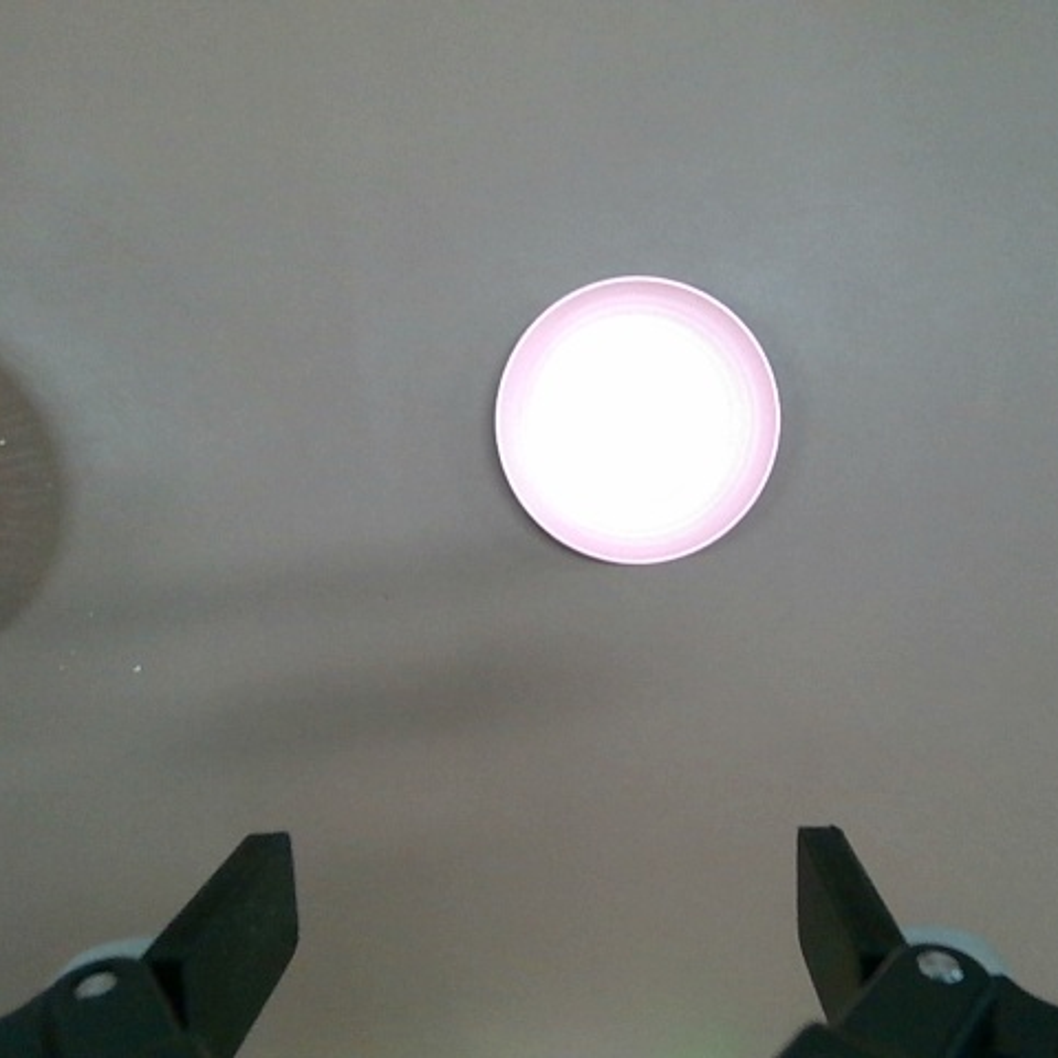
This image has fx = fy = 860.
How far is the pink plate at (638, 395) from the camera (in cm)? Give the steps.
Real span ~ 19.6 cm
Edge pixels: (638, 278), (638, 563)
Apparent span = 563 - 278 = 285 px
Depth = focal length * real span / apparent span = 860 * 19.6 / 285 = 59.1 cm
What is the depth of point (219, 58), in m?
0.565
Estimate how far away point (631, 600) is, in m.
0.626
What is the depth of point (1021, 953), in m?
0.677
